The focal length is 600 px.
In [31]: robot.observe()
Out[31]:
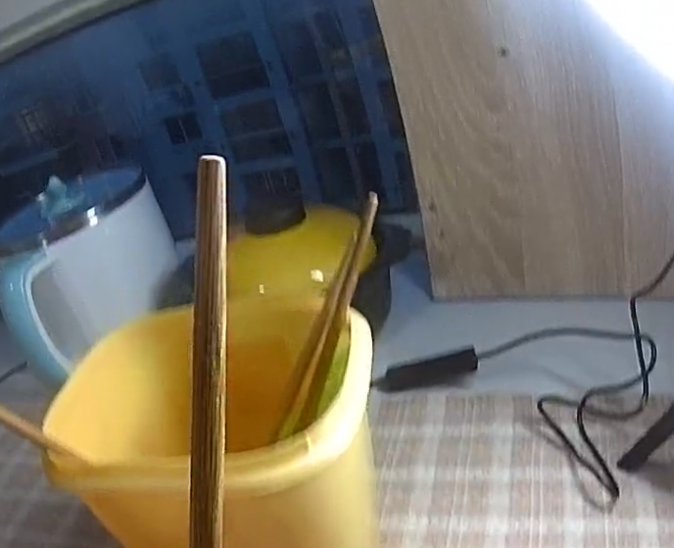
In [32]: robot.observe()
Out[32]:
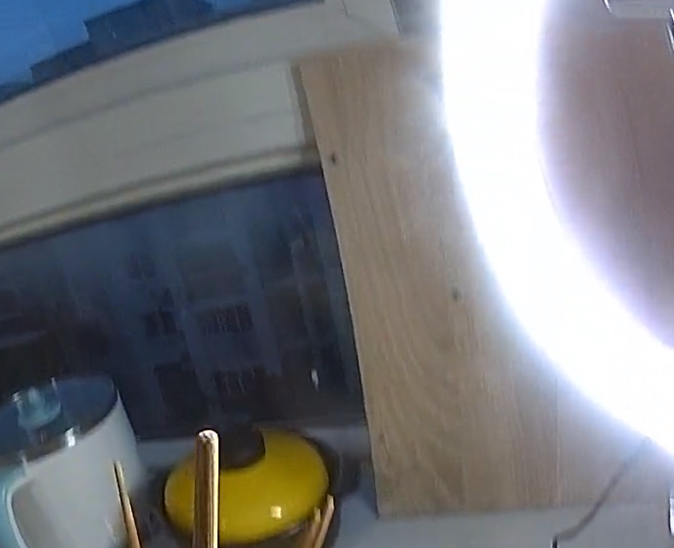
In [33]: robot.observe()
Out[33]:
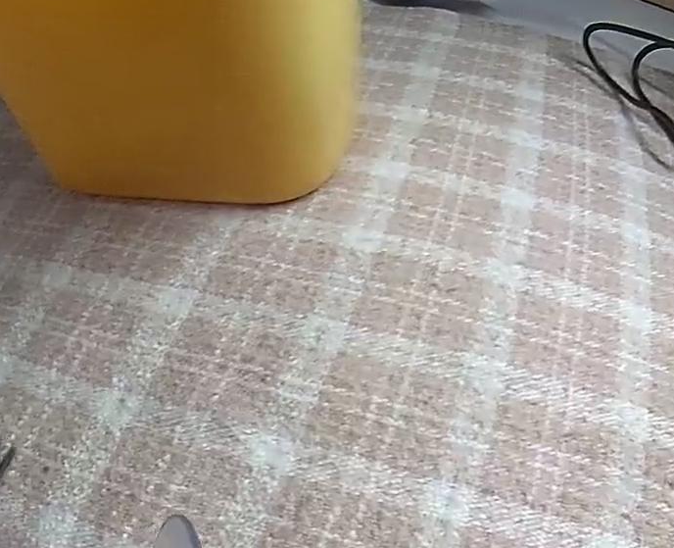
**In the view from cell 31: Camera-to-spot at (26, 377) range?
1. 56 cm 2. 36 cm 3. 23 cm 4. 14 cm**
1. 56 cm

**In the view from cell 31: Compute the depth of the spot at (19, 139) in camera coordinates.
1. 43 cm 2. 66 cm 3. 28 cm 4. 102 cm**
2. 66 cm

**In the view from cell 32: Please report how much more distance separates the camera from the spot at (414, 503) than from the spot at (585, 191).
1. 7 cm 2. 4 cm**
1. 7 cm

